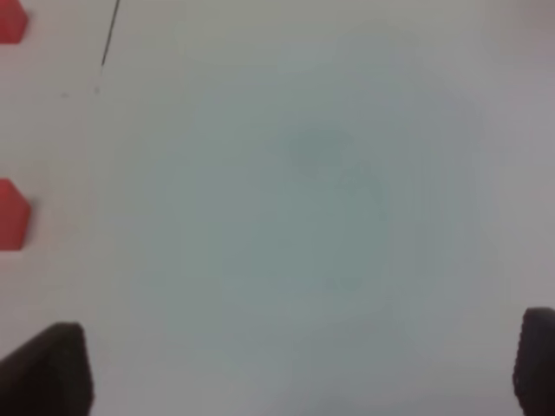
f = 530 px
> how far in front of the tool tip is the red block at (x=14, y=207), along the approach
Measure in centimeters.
26.8 centimeters
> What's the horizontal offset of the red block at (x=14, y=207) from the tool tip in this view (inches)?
Left 7.4 inches
